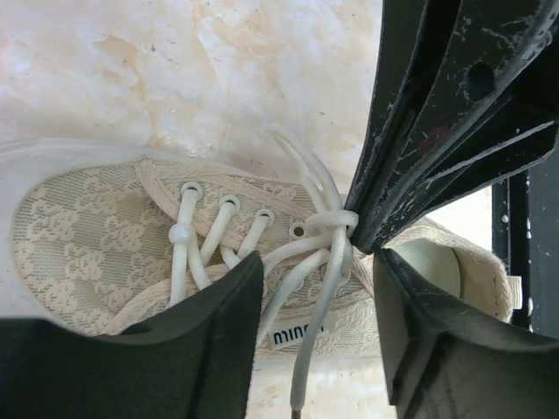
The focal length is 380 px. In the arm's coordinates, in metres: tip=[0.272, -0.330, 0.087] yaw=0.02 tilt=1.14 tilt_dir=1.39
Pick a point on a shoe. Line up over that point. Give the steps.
Shoe: at (73, 209)
Going straight down, the gripper lands at: (322, 258)
Error right in the picture ~ -0.092 m
Error up in the picture ~ 0.017 m
Picture right, in the arm's axes = (cos(yaw), sin(yaw)) = (cos(0.02), sin(0.02)) = (1.000, 0.020)
Picture up, in the arm's axes = (-sin(yaw), cos(yaw)) = (-0.020, 1.000)
Move = error right * picture right + error up * picture up = -0.092 * (1.000, 0.020) + 0.017 * (-0.020, 1.000) = (-0.092, 0.015) m
Target = tip + move = (0.272, -0.330) + (-0.092, 0.015) = (0.180, -0.315) m
Length of the move = sqrt((-0.092)**2 + 0.015**2) = 0.093 m
Lined up already (within 0.02 m)? 0.093 >= 0.02, so no
